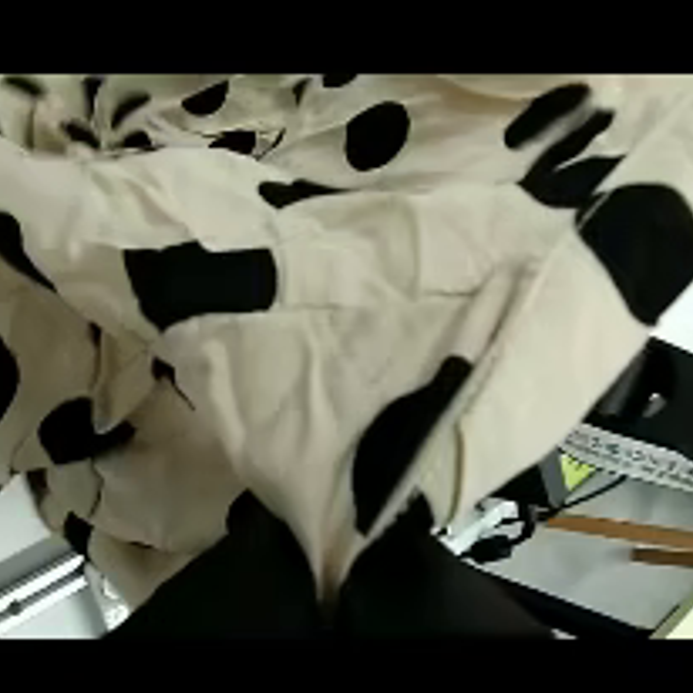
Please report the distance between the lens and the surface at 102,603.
Approximately 47.1 cm.

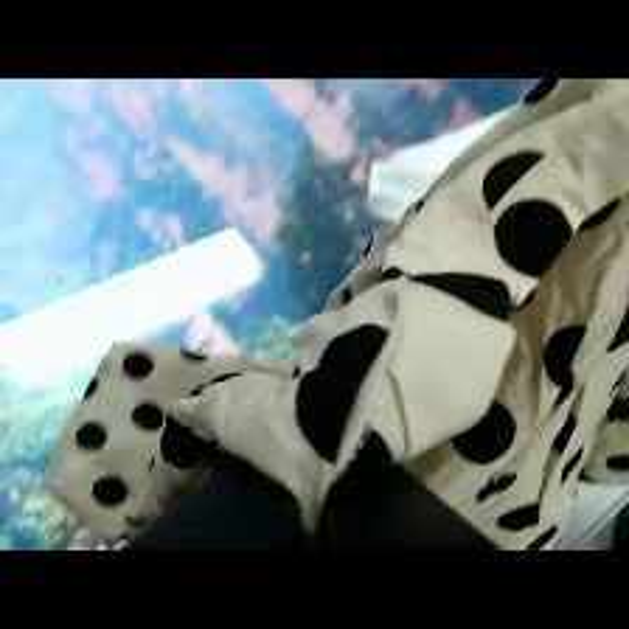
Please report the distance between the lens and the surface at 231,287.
Approximately 63.9 cm.

